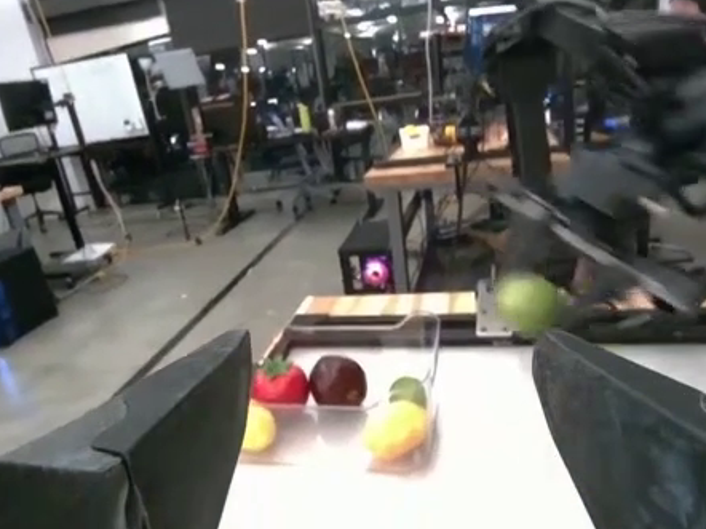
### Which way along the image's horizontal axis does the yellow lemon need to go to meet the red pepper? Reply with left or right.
left

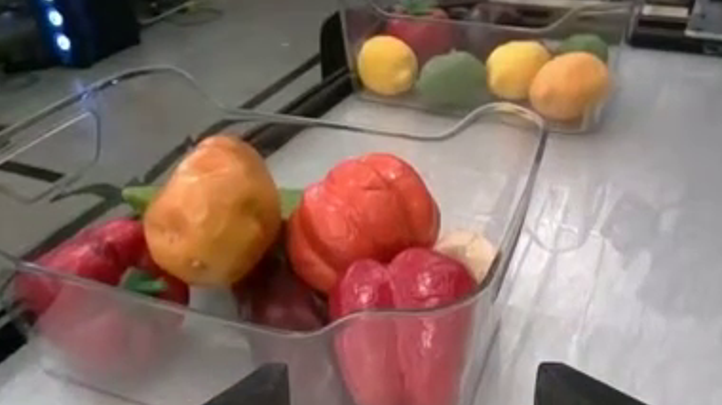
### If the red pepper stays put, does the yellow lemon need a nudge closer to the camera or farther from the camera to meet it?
closer

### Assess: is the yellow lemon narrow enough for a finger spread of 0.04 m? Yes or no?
no

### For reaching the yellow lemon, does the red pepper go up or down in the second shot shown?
up

